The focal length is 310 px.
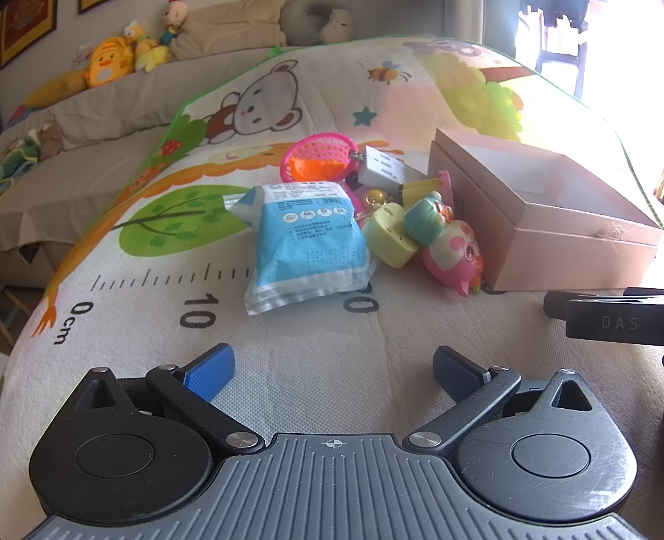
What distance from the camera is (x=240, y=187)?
1.067ft

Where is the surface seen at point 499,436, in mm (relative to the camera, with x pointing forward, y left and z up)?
(56, -38, -37)

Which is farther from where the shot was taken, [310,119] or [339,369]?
[310,119]

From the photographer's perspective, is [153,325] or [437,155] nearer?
[153,325]

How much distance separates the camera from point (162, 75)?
92.8cm

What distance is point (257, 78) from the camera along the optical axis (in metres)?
0.631

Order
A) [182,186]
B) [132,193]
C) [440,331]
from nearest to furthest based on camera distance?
1. [440,331]
2. [182,186]
3. [132,193]

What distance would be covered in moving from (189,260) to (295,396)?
0.141m

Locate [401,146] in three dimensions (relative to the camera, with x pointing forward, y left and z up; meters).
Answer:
(0.476, -0.113, 0.211)

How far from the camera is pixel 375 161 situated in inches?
10.40

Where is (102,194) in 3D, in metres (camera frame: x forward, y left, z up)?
(0.602, 0.576, 0.199)

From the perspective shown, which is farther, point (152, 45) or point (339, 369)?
point (152, 45)

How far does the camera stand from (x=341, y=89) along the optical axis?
53.8 centimetres

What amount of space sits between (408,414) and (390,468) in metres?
0.088

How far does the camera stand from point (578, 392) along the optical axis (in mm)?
68

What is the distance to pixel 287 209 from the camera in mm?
177

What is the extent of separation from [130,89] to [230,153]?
105.0cm

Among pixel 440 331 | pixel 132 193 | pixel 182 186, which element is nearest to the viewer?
pixel 440 331

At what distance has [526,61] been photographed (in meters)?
2.276

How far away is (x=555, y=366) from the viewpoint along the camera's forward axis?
0.146 metres

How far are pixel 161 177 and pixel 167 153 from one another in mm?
322

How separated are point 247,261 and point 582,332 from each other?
22.6cm

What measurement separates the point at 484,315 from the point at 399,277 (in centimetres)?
6.4
